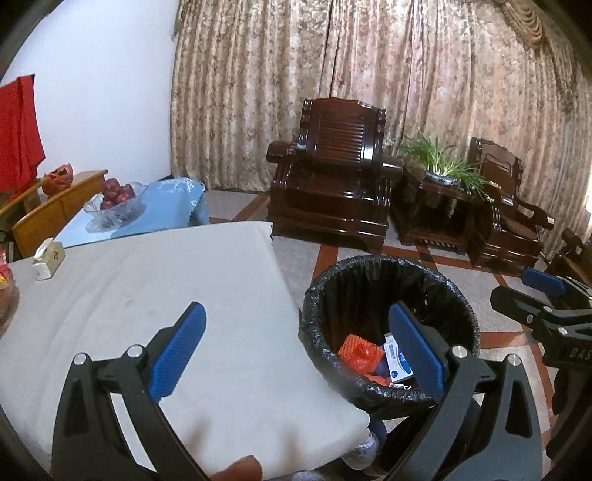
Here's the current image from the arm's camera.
Query: How far into the scene is the spot at (172, 113), counting from the camera (feet)? Leave out the unit.
Result: 6.6
Query: What distance is the spot at (377, 88) from the camera at (feet)? Leave out the unit.
Result: 5.2
Query: How far into the scene is the spot at (176, 410), counting from the camera (feet)? Leave out the unit.
Result: 0.7
